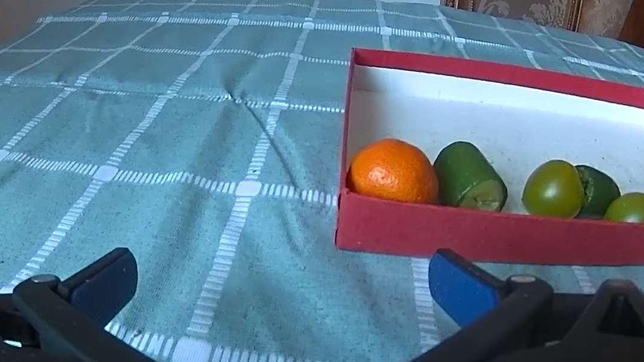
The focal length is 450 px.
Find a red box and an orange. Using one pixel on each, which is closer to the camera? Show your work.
Red box: pixel (431, 101), depth ~ 33.2 cm
Orange: pixel (387, 168), depth ~ 18.8 cm
Compare the depths: 18.8 < 33.2
Closer to the camera: orange
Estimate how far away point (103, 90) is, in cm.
35.2
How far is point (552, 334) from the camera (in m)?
0.08
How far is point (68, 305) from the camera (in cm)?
8.0
